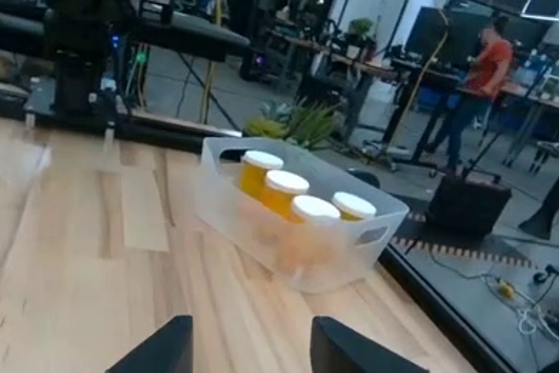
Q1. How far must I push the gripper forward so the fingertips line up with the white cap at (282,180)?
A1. 14.7 inches

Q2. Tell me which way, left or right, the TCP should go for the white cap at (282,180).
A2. Right

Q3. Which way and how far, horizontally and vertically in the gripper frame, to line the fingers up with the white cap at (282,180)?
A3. Right 2.2 inches, down 1.6 inches

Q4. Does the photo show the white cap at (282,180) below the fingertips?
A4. No

